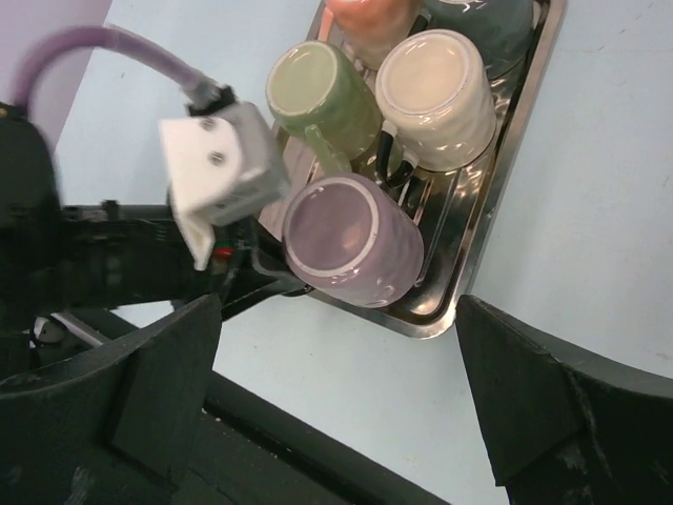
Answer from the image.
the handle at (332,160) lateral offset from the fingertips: left by 0.006 m
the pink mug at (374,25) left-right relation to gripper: right
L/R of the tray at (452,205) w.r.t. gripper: right
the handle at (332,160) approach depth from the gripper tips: 0.218 m
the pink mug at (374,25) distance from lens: 0.358 m
